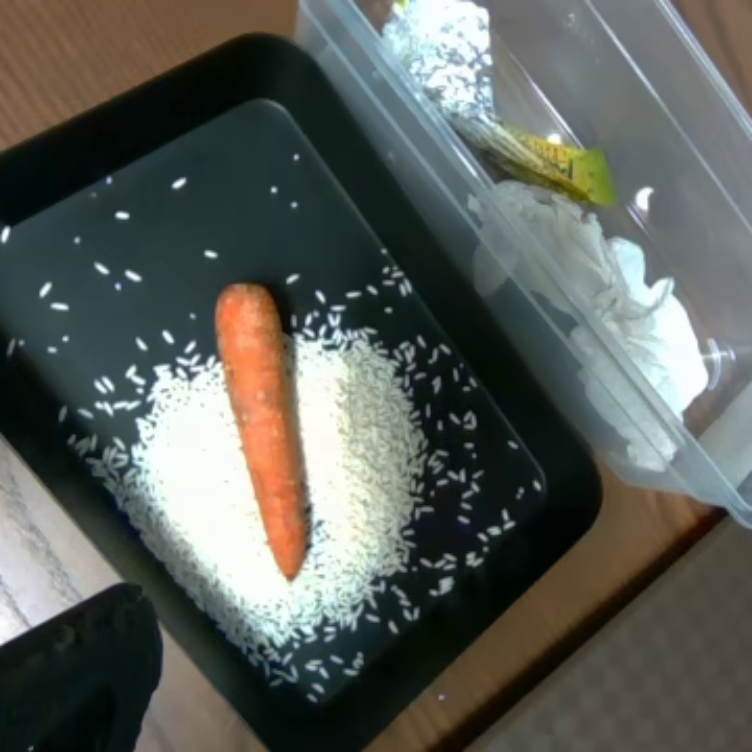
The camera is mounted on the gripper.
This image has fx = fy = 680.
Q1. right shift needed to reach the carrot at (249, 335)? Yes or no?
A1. no

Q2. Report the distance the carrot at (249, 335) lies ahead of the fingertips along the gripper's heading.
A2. I'd say 19.5 centimetres.

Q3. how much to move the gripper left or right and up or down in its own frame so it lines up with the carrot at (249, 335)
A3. Shift 9.5 centimetres to the left and 3.8 centimetres down.

